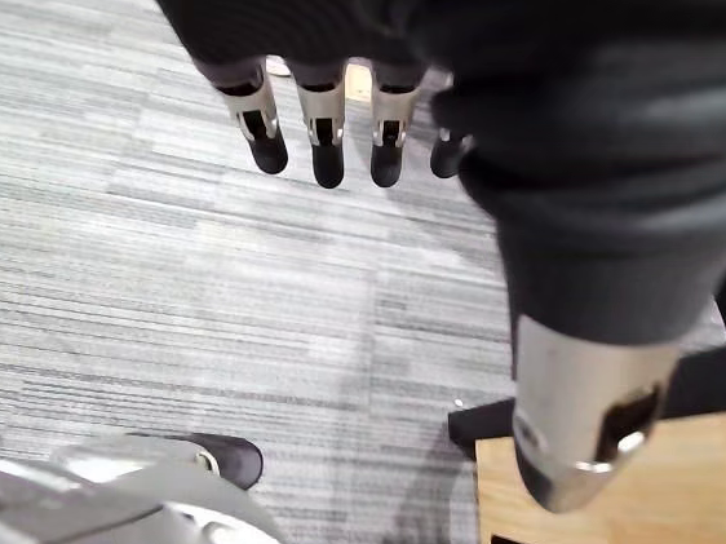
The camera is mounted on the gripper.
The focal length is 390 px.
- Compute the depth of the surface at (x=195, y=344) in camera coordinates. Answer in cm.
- approx. 65.5 cm
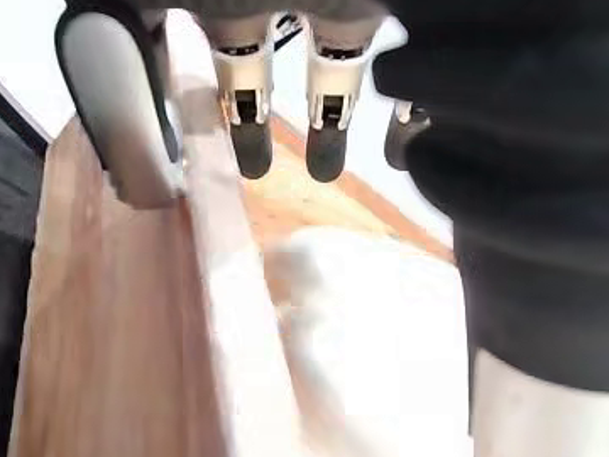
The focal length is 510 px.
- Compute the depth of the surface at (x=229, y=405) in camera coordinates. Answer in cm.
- approx. 7.9 cm
